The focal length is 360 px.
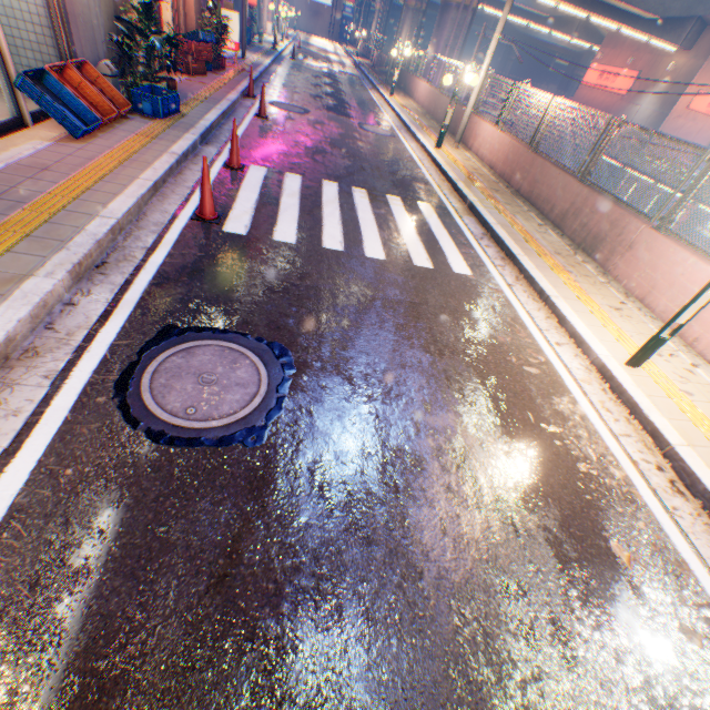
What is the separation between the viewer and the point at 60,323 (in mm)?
3258

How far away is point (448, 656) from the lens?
7.01ft

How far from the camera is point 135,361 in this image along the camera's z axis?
3170 millimetres

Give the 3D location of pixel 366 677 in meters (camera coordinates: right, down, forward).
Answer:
(0.07, 1.80, 1.98)

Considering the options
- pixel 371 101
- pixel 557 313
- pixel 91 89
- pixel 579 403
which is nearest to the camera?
pixel 579 403

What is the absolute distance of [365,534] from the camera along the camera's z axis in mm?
2543

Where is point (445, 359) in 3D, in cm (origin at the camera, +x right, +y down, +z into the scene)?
(107, 6, 421)

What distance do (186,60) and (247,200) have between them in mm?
9689

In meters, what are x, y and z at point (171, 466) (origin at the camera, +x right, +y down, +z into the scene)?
(-1.33, 0.81, 2.57)

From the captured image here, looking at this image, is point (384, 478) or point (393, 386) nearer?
point (384, 478)

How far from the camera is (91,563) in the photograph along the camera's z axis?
6.77 ft

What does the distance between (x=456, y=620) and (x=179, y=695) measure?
161 centimetres

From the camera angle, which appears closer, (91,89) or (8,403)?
(8,403)

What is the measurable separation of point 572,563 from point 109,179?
706 cm

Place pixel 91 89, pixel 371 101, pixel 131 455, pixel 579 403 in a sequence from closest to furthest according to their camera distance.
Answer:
1. pixel 131 455
2. pixel 579 403
3. pixel 91 89
4. pixel 371 101

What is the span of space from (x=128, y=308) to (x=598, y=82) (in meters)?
43.5

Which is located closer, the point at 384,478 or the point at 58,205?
the point at 384,478

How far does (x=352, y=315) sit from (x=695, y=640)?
13.1 feet

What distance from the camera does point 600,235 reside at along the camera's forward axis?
283 inches

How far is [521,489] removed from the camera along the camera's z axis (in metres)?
3.13

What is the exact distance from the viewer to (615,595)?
104 inches

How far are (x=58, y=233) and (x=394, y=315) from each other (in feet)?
12.9

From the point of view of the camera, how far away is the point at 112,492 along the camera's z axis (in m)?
2.36
